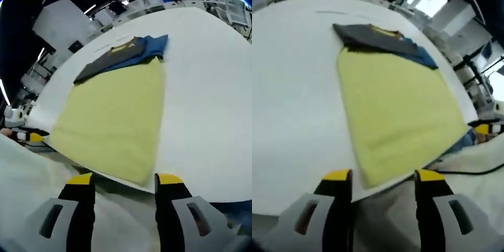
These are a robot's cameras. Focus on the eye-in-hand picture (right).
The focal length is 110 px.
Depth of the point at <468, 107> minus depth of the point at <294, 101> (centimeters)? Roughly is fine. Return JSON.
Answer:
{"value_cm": 28}
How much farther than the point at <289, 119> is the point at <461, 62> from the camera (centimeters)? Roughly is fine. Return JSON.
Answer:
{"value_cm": 49}
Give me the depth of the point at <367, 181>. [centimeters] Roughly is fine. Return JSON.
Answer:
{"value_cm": 13}
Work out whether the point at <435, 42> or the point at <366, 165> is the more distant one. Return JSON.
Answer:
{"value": "point at <435, 42>"}
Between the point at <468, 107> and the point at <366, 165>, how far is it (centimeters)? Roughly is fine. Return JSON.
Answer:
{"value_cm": 51}
